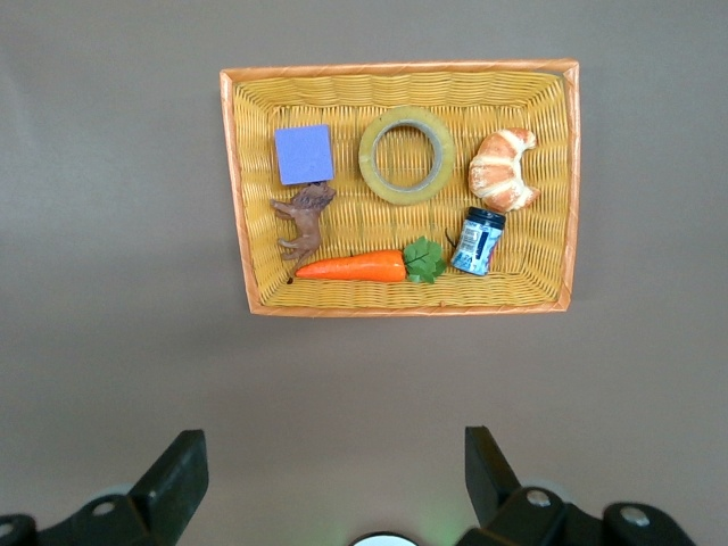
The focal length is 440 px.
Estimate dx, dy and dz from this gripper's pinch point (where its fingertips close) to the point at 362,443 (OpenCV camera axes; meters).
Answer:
(0.004, 0.186, 0.479)

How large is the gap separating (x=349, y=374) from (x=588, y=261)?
35.7cm

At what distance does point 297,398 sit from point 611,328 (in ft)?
1.467

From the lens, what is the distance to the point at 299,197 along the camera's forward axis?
54.1 cm

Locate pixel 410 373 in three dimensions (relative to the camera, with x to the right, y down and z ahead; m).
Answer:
(0.061, 0.139, 0.618)

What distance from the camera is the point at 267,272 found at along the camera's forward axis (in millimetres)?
552

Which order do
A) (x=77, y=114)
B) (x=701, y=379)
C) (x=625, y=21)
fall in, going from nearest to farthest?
(x=625, y=21), (x=77, y=114), (x=701, y=379)

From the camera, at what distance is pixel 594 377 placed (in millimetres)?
613

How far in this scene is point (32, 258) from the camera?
597 mm

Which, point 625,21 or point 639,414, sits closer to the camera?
point 625,21

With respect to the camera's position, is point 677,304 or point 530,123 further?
point 677,304

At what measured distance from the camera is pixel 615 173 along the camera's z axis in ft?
1.817

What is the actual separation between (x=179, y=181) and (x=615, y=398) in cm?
66.9

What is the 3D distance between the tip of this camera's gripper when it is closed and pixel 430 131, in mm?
428

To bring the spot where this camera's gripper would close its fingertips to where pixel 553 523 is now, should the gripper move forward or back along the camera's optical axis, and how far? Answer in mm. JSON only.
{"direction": "back", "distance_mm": 69}

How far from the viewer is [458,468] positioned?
64.9cm

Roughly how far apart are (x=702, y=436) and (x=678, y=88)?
18.99 inches

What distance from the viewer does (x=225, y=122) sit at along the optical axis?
0.489 m

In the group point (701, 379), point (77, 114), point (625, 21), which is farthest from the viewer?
point (701, 379)

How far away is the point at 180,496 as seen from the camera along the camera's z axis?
127mm

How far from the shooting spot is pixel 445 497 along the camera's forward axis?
2.164ft

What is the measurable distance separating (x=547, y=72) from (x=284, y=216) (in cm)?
34.7

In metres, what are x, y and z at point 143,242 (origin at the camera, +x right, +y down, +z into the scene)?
(-0.299, -0.043, 0.588)

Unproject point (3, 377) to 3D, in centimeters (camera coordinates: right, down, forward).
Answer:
(-52.8, 14.9, 63.5)

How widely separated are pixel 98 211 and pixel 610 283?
689 mm

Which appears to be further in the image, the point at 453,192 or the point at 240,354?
the point at 240,354

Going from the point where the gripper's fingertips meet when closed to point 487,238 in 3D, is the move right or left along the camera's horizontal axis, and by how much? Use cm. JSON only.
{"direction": "right", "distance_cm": 15.7}
